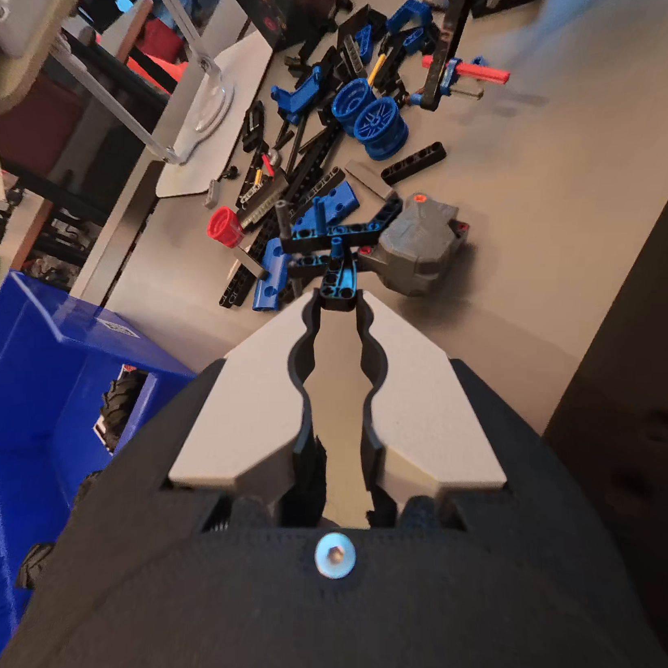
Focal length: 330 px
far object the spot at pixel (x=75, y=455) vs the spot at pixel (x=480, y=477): the spot at pixel (x=75, y=455)
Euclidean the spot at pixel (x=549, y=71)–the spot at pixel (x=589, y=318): 5 inches
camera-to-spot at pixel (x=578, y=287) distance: 5 inches
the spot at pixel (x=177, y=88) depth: 21 inches
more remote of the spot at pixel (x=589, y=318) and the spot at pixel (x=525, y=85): the spot at pixel (x=525, y=85)
